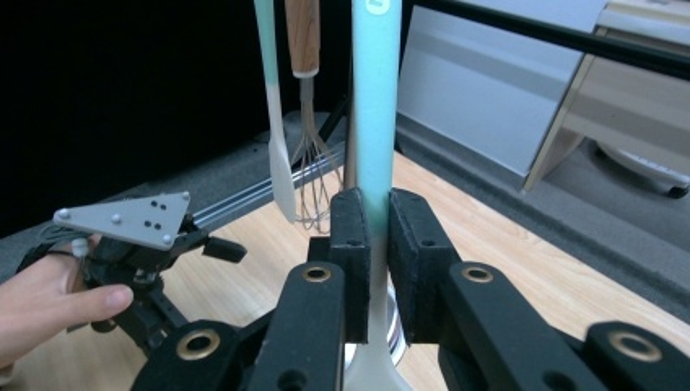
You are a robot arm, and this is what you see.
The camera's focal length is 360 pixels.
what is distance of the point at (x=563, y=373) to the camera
Its depth is about 0.05m.
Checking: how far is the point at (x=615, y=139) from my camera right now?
I'd say 1.19m.
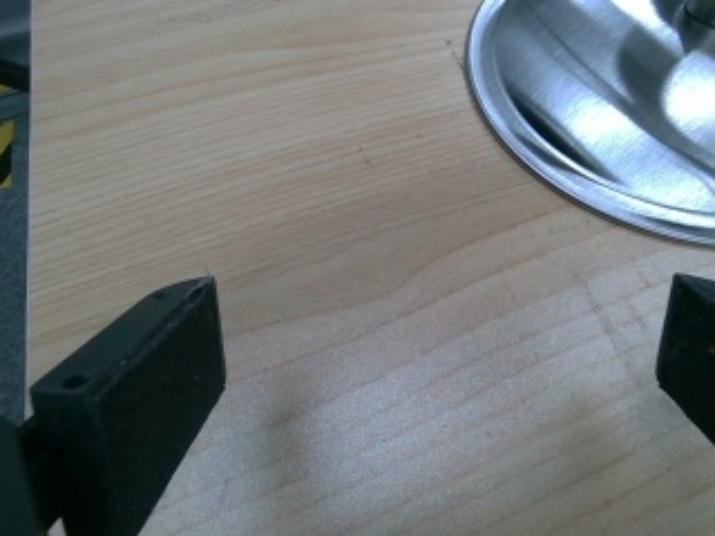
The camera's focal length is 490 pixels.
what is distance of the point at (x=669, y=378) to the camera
Its depth is about 0.10m.
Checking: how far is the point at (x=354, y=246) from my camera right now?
I'd say 0.14m.
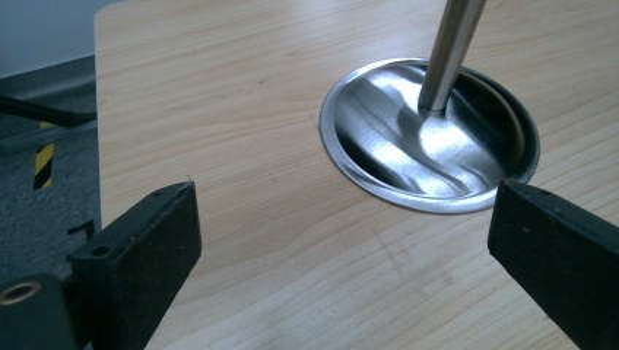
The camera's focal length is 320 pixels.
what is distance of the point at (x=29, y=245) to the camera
Its depth is about 0.86m.
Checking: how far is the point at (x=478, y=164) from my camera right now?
I'd say 0.20m.
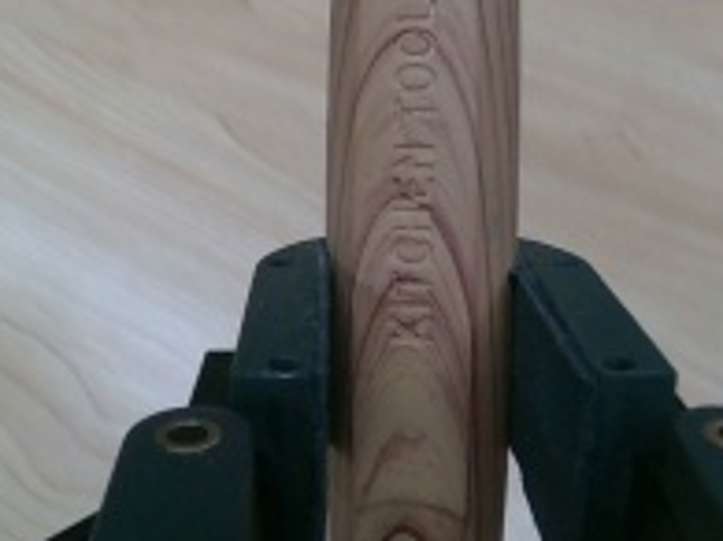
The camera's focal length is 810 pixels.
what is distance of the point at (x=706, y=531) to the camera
Its depth is about 0.06m.
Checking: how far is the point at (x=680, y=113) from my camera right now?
I'd say 0.29m.
